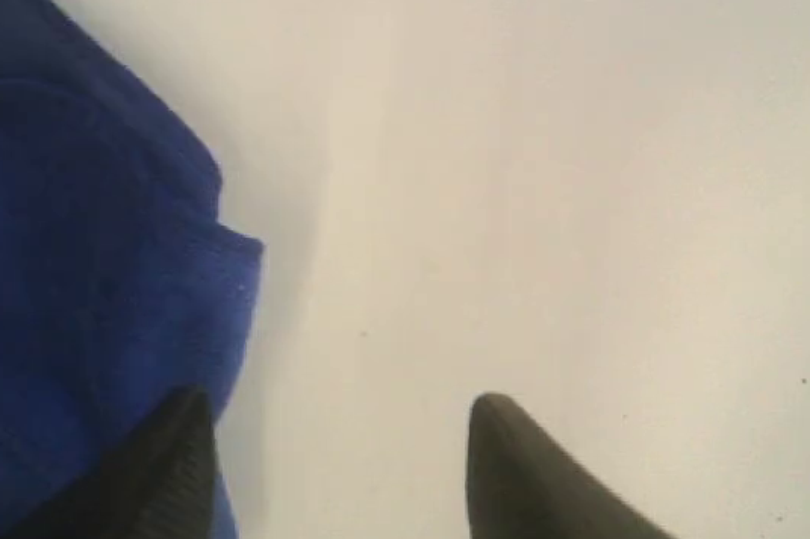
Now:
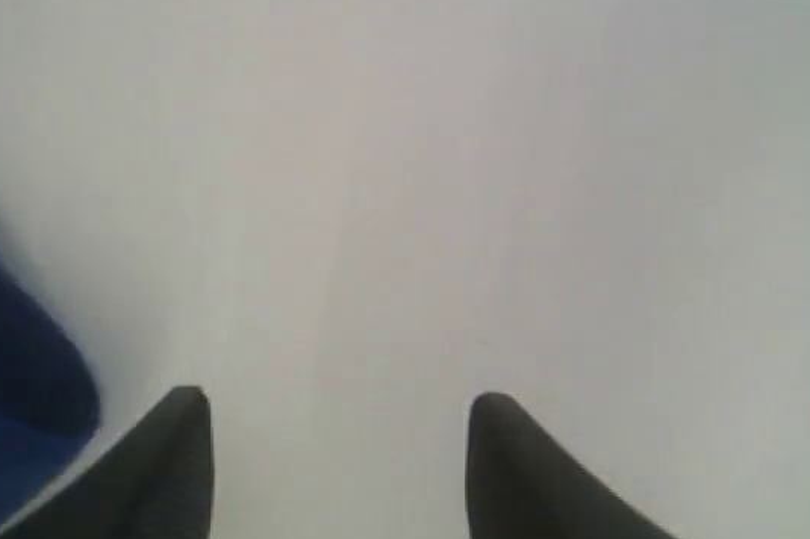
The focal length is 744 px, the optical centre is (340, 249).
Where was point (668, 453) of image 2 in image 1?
[548, 418]
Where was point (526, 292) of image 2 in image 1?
[415, 296]
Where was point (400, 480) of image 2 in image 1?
[324, 463]
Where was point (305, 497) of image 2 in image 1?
[244, 485]
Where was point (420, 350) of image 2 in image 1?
[330, 353]
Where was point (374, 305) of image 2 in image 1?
[288, 319]
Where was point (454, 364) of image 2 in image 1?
[360, 361]
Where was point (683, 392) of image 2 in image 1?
[555, 366]
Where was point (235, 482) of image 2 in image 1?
hidden
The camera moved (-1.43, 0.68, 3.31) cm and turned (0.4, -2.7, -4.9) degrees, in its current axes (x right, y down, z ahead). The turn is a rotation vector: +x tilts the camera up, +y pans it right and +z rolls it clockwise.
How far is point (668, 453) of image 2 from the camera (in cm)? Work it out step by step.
In image 1: (548, 418)
Lens distortion: small
Without the rotation = (548, 418) rotated by (-0.4, 2.7, 4.9) degrees = (571, 445)
Shift in x = 571 - 668 = -97 px
Pixels from centre = 571 - 340 = 231 px
Depth = (focal length * move right - pixels from centre * move ahead) / shift = (744 * (-1.43) - 231 * 3.31) / (-97) = (-1063.92 - 764.61) / (-97) = -1828.53 / (-97) = 18.9 cm
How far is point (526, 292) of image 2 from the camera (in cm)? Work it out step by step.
In image 1: (415, 296)
Lens distortion: small
Without the rotation = (415, 296) rotated by (-0.4, 2.7, 4.9) degrees = (446, 309)
Shift in x = 446 - 526 = -80 px
Pixels from centre = 446 - 340 = 106 px
Depth = (focal length * move right - pixels from centre * move ahead) / shift = (744 * (-1.43) - 106 * 3.31) / (-80) = (-1063.92 - 350.86) / (-80) = -1414.78 / (-80) = 17.7 cm
